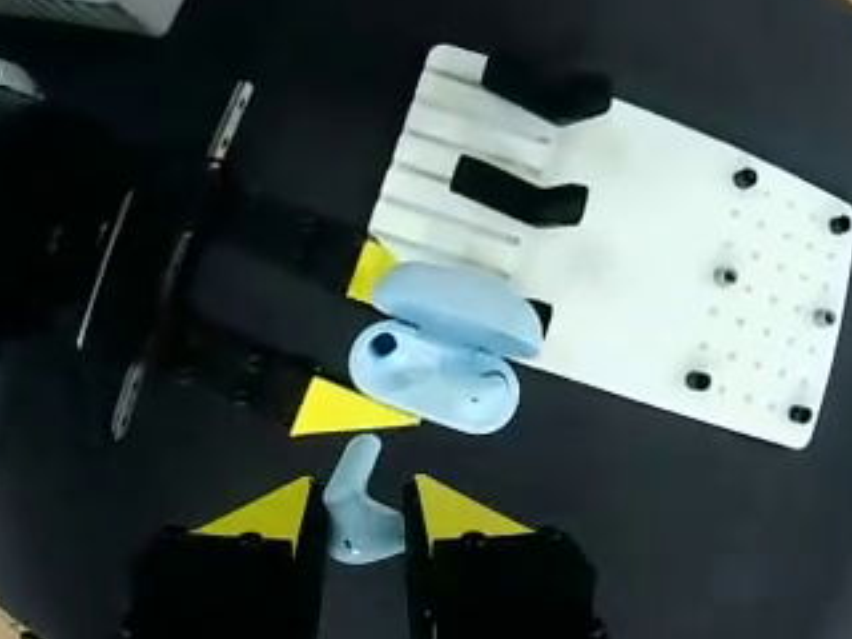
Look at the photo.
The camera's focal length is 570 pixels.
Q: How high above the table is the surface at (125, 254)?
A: Its height is 147mm.
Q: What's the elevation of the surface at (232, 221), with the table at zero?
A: Its height is 134mm.
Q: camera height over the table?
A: The camera is at 303mm.
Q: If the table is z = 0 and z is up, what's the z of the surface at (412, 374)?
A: It's 145mm up.
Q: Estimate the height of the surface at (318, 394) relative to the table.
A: It's 139mm up.
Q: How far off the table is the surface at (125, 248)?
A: It's 147mm up.
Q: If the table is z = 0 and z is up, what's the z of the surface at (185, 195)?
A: Its height is 144mm.
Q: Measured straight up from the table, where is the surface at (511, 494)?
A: Its height is 0mm.
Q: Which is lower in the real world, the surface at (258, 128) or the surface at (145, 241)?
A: The surface at (258, 128) is lower.
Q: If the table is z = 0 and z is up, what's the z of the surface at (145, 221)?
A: It's 146mm up.
